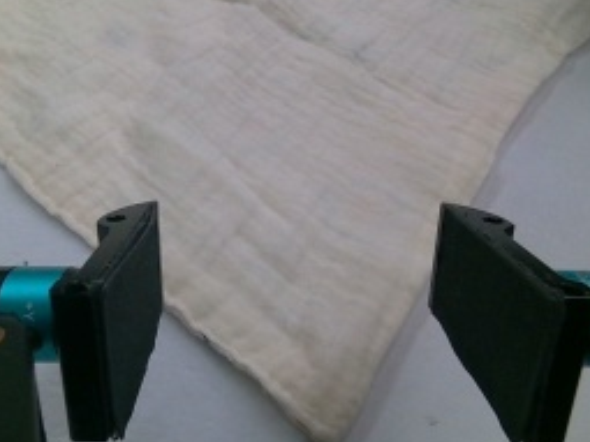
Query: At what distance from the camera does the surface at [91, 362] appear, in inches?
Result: That's 2.7 inches.
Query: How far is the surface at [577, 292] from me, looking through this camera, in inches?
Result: Roughly 2.9 inches.
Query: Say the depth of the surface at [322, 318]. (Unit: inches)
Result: Depth: 6.2 inches.
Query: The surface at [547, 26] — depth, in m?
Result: That's 0.281 meters.
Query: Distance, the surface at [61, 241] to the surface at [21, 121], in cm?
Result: Somewhere around 6.1 centimeters.
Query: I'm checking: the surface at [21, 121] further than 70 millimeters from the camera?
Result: yes
